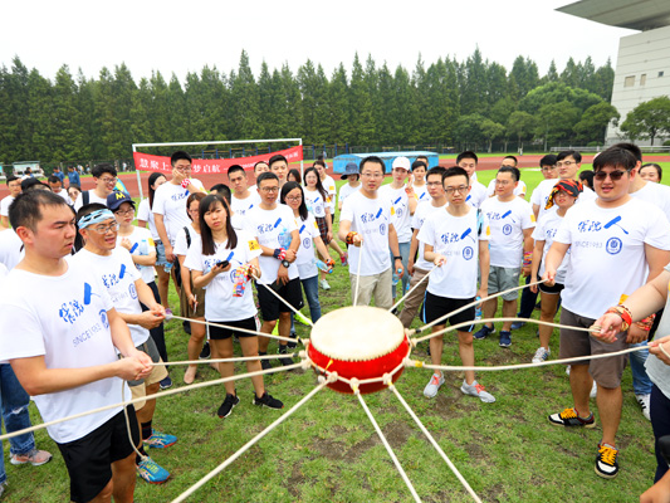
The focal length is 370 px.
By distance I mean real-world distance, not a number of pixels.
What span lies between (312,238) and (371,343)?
10.5 ft

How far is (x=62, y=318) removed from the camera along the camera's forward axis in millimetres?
2017

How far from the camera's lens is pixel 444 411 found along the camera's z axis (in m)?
3.88

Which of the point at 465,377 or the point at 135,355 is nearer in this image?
the point at 135,355

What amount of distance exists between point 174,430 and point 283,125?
171 feet

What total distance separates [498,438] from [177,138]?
174 ft

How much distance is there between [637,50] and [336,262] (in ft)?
235

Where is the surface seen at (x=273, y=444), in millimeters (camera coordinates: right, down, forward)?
(-594, 1854, 3527)

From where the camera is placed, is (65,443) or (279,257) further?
(279,257)

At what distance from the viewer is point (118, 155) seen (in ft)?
146

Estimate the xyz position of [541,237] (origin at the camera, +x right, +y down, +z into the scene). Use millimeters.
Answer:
(2636, -187, 4750)

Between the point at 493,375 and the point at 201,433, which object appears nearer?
the point at 201,433

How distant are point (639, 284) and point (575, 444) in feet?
5.18

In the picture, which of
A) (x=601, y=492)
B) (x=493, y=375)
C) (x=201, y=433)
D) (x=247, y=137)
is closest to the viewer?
(x=601, y=492)

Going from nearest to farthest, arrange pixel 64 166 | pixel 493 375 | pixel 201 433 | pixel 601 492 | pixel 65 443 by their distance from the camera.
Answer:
pixel 65 443, pixel 601 492, pixel 201 433, pixel 493 375, pixel 64 166

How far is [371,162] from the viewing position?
182 inches

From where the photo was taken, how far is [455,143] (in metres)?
58.1

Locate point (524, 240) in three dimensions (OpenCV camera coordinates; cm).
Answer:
(268, -15, 523)

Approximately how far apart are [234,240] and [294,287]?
130 cm

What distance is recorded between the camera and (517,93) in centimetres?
6784

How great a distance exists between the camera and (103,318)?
7.56ft

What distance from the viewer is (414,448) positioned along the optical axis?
3.41m

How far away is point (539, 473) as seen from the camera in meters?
3.11
